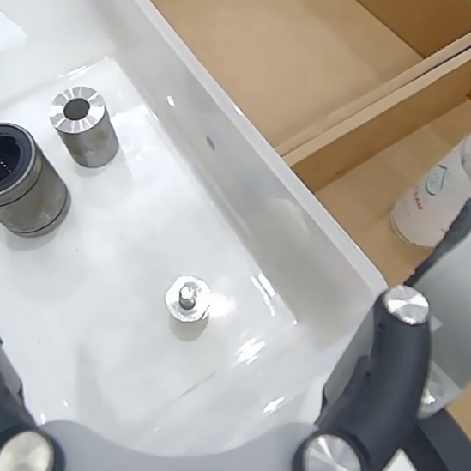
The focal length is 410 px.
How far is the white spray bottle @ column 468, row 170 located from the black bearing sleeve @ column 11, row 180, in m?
They're about 0.242 meters apart.
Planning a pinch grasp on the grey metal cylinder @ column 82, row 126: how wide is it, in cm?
My estimate is 3.5 centimeters.
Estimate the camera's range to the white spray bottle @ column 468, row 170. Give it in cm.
Around 19.5 centimeters.
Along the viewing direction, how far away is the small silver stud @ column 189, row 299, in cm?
Maybe 21.9 centimeters.
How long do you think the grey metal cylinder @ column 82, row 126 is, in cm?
It measures roughly 6.0 centimeters.
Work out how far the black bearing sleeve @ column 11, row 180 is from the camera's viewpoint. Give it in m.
I'd estimate 0.232 meters.
